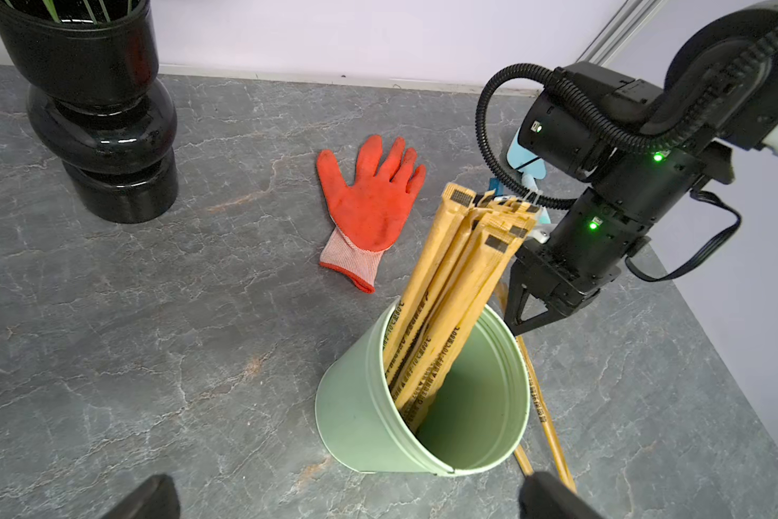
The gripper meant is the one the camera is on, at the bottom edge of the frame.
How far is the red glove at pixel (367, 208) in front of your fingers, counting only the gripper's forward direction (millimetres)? The red glove at pixel (367, 208): 370 millimetres.
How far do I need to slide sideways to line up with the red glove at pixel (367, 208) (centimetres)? Around 3.2 centimetres to the right.
